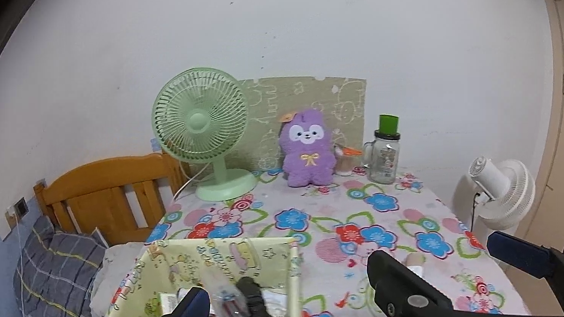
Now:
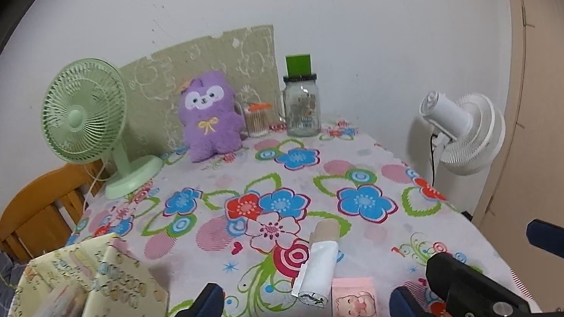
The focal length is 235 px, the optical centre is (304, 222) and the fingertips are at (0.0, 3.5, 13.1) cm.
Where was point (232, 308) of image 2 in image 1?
[355, 302]
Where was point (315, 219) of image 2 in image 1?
[403, 251]
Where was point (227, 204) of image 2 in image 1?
[336, 229]
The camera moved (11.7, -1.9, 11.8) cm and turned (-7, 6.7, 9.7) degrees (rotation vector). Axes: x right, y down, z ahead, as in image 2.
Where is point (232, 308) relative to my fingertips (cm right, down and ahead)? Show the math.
Same point in image 1: (355, 302)
Lens distortion: too large to triangulate
Depth ~ 20.4 cm
Right of the camera ~ -6.8 cm
Down from the camera ~ 8.2 cm
Offset = (right, down, depth) - fingertips = (-6.8, 8.2, 20.4) - (0.0, 3.5, 13.1) = (-6.8, 4.7, 7.3) cm
Is that point where the fingertips would close? no
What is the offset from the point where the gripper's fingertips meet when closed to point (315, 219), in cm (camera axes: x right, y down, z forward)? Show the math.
Same point in image 1: (403, 251)
Lens distortion: too large to triangulate
Depth ~ 28.8 cm
Right of the camera = (x - centre x) * depth / focal length = (315 - 304) * 28.8 / 235 = 1.3 cm
Down from the camera = (y - centre y) * depth / focal length = (219 - 222) * 28.8 / 235 = -0.4 cm
Offset = (right, down, depth) - fingertips = (1.3, -0.4, 28.8) - (0.0, 3.5, 13.1) = (1.3, -3.9, 15.7) cm
Is that point where the fingertips would close? no
